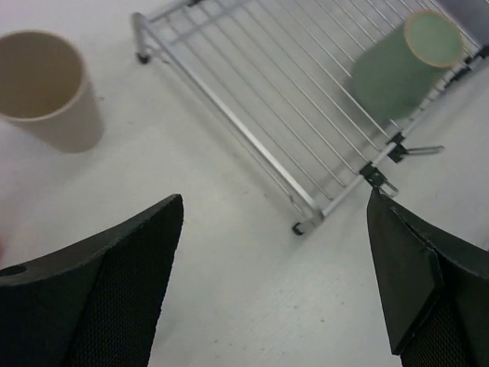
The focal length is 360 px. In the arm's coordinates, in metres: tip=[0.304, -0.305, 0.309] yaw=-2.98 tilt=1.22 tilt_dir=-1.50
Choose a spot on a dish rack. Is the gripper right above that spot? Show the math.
Dish rack: at (266, 39)
Spot straight below the gripper: (223, 271)
Error right in the picture ~ 0.039 m
Error up in the picture ~ 0.320 m
Picture right, in the arm's axes = (cos(yaw), sin(yaw)) = (cos(-2.98), sin(-2.98)) = (-0.987, -0.161)
Picture up, in the arm's axes = (-sin(yaw), cos(yaw)) = (0.161, -0.987)
Move = error right * picture right + error up * picture up = 0.039 * (-0.987, -0.161) + 0.320 * (0.161, -0.987) = (0.013, -0.322) m
New position = tip + move = (0.304, -0.305) + (0.013, -0.322) = (0.317, -0.627) m
Length of the move = sqrt(0.013**2 + (-0.322)**2) = 0.322 m
Lined up (within 0.02 m)? 0.322 >= 0.02, so no
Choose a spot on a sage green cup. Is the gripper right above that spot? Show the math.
Sage green cup: at (397, 72)
Spot straight below the gripper: (223, 271)
Error right in the picture ~ 0.174 m
Error up in the picture ~ 0.213 m
Picture right, in the arm's axes = (cos(yaw), sin(yaw)) = (cos(-2.98), sin(-2.98)) = (-0.987, -0.161)
Picture up, in the arm's axes = (-sin(yaw), cos(yaw)) = (0.161, -0.987)
Move = error right * picture right + error up * picture up = 0.174 * (-0.987, -0.161) + 0.213 * (0.161, -0.987) = (-0.137, -0.238) m
New position = tip + move = (0.304, -0.305) + (-0.137, -0.238) = (0.167, -0.543) m
Length of the move = sqrt((-0.137)**2 + (-0.238)**2) = 0.275 m
Lined up (within 0.02 m)? 0.275 >= 0.02, so no
